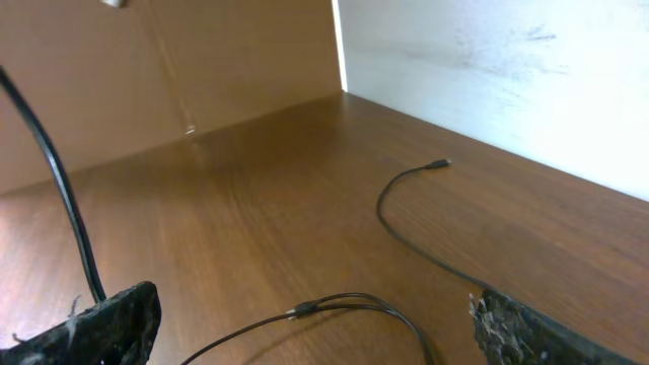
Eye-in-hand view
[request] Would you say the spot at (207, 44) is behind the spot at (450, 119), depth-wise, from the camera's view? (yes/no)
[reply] Yes.
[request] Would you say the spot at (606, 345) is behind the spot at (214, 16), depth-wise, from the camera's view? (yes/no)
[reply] No.
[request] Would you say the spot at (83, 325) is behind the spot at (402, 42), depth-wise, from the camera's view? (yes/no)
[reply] No.
